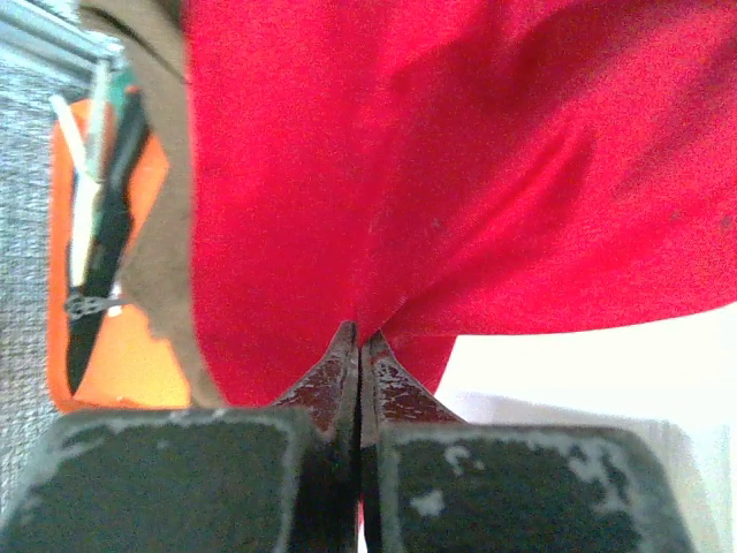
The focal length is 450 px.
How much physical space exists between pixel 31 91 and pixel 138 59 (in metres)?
0.215

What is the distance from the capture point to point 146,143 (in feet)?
1.318

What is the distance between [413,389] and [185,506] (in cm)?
6.4

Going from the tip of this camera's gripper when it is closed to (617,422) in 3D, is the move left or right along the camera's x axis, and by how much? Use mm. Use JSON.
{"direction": "right", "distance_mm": 137}

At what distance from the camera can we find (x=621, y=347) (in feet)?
0.758

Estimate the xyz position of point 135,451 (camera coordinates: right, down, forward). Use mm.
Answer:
(-17, 13, 33)

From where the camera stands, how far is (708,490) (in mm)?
201

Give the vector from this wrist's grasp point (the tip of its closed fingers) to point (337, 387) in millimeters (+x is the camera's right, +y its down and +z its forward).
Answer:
(0, 4, -59)

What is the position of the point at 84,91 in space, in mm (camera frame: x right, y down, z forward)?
(-296, -195, 465)

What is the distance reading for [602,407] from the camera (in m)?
0.237

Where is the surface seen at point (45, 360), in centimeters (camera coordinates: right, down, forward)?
(-32.4, 8.2, 44.8)

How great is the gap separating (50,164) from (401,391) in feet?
1.677

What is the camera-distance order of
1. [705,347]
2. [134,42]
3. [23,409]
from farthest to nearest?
1. [23,409]
2. [134,42]
3. [705,347]

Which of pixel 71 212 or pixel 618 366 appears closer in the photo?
pixel 618 366

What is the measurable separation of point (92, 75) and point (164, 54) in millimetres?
234

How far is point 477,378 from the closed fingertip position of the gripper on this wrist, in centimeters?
14.4

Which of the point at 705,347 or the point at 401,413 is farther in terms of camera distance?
the point at 705,347

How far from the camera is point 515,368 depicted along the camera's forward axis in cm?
25.7

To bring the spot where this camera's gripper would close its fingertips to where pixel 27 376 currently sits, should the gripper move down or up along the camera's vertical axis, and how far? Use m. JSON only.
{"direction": "down", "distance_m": 0.077}

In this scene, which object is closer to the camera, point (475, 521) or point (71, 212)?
point (475, 521)

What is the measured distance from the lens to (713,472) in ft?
0.643

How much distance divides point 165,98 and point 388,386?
30.3cm

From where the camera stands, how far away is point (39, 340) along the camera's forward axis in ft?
1.459

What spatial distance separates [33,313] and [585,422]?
0.492 m

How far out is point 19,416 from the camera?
0.428m

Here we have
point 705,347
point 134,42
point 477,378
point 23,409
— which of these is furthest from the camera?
point 23,409

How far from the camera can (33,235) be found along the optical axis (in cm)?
44.2
